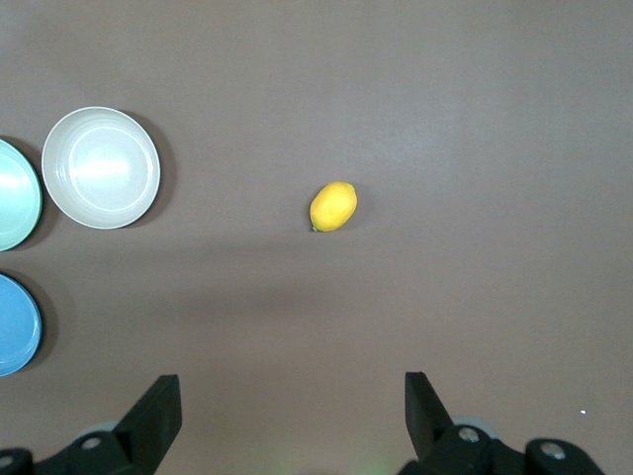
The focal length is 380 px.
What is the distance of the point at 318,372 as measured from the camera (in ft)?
2.265

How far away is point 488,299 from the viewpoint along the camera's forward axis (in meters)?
0.660

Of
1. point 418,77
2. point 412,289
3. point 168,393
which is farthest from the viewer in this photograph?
point 412,289

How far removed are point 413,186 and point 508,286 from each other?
239 mm

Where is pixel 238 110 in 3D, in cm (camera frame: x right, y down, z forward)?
(-13.2, -21.2, 62.9)

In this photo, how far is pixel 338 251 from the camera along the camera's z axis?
0.657 m

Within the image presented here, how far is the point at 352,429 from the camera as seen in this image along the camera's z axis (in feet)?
2.310

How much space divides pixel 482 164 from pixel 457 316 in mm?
261

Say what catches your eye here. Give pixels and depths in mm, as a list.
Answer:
- yellow lemon (333, 206): 586 mm
- beige-pink plate (101, 167): 643 mm

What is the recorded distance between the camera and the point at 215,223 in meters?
0.658

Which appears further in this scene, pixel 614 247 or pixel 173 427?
pixel 614 247

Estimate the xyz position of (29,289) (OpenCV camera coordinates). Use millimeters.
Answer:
(-526, 91, 688)

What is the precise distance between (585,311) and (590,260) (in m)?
0.089

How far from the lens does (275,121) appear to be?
2.067 ft

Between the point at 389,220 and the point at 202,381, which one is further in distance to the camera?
the point at 202,381

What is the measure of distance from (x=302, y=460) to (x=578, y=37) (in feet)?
2.834

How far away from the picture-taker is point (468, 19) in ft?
1.957

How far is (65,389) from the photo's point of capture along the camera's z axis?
2.343 feet
